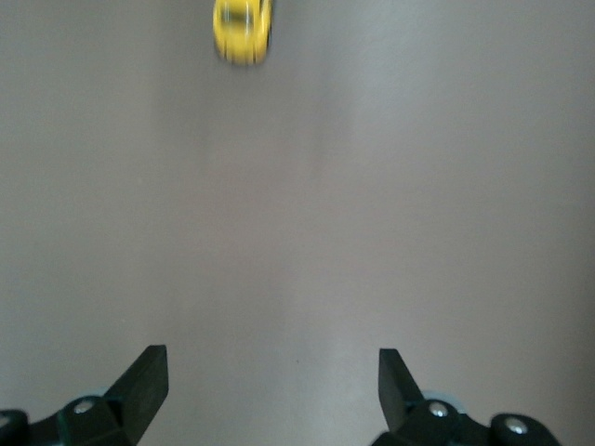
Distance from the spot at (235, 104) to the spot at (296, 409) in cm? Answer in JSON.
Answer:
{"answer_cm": 28}
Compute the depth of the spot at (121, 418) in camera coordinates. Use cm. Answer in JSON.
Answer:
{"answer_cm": 11}
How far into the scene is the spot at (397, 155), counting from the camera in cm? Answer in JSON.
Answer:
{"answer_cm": 31}
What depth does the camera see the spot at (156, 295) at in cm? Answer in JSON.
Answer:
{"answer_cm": 33}
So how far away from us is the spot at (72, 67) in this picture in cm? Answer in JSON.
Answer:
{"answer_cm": 31}
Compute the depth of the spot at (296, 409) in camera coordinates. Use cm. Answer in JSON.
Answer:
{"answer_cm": 34}
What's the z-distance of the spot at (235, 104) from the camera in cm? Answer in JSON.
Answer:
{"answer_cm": 31}
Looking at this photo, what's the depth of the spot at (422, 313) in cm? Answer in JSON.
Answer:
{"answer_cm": 32}
